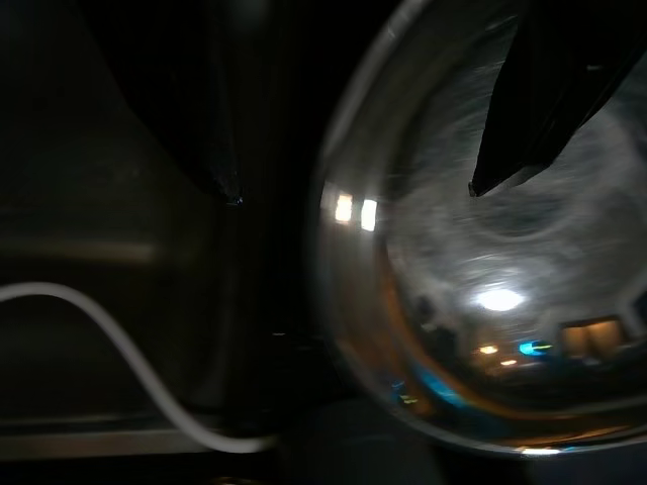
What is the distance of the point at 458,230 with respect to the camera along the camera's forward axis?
0.495ft

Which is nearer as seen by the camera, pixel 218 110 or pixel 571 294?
pixel 218 110

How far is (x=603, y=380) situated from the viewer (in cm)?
15.4

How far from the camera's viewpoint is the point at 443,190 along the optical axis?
145mm

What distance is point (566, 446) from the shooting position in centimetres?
15.3

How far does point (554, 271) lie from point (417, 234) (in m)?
0.053

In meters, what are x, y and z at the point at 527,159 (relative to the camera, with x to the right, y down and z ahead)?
(0.043, -0.017, 0.087)

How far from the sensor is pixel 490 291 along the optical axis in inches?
5.58

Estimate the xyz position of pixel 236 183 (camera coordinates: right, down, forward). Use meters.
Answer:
(-0.020, -0.012, 0.094)

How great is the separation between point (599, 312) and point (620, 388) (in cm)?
2.9

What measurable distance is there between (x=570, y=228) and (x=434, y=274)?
5.0 cm

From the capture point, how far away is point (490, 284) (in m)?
0.144

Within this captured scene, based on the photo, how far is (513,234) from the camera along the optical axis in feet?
0.465

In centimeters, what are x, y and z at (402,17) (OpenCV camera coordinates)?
(1.7, -4.7, 8.8)

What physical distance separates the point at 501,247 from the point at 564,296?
0.111 feet

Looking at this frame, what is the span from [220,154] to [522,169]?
0.065 m

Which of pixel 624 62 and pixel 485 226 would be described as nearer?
pixel 624 62

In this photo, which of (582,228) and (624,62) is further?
(582,228)

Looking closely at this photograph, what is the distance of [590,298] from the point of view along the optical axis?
0.154 meters

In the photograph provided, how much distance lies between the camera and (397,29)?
92 mm
